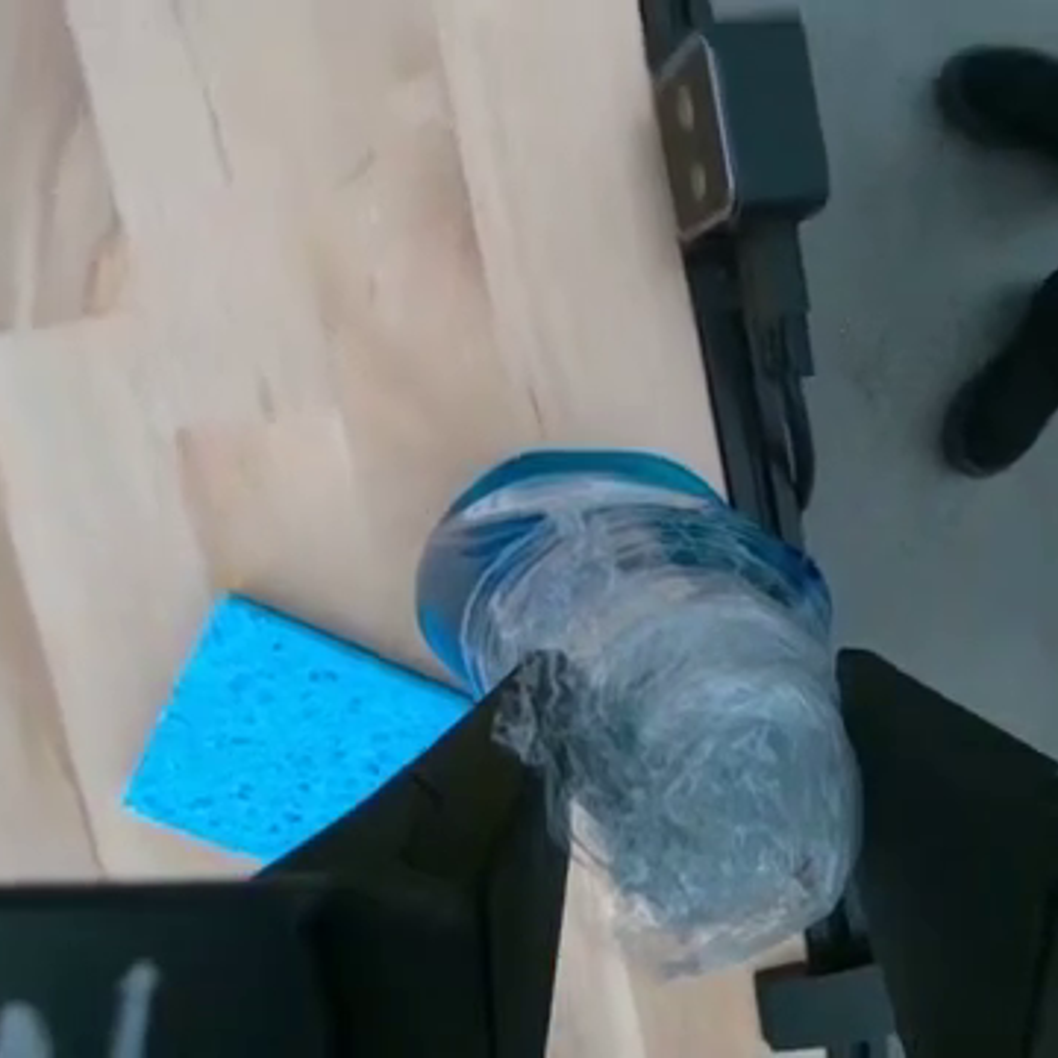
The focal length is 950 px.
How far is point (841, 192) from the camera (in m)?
1.14
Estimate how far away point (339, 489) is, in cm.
26.6
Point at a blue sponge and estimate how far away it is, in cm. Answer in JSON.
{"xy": [298, 721], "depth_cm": 25.6}
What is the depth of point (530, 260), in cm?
26.9
